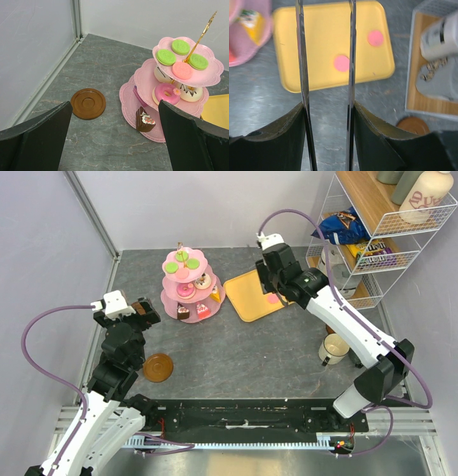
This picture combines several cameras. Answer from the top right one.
Question: How far is the yellow tray near column 323, row 82 from my fingertips? Give it in centimetres.
Answer: Roughly 26.0 cm

